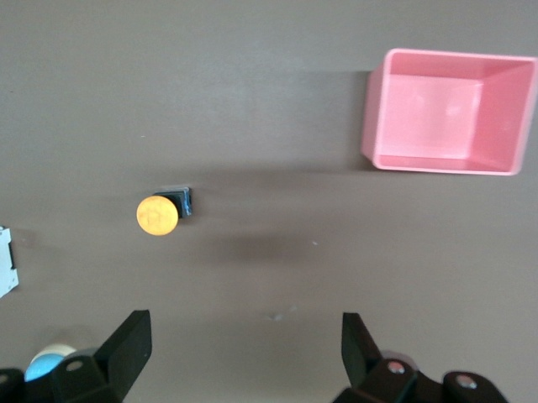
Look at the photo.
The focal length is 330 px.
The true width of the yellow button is 38 mm.
